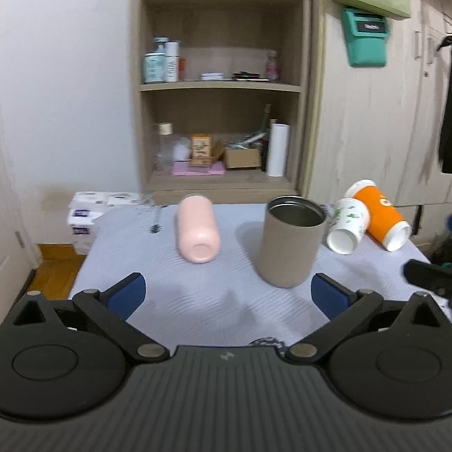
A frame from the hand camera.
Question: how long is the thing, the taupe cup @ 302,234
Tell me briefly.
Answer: Maybe 12 cm.

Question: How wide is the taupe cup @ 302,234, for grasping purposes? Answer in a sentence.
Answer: I'd estimate 7 cm.

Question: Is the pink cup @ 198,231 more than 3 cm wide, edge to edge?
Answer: Yep.

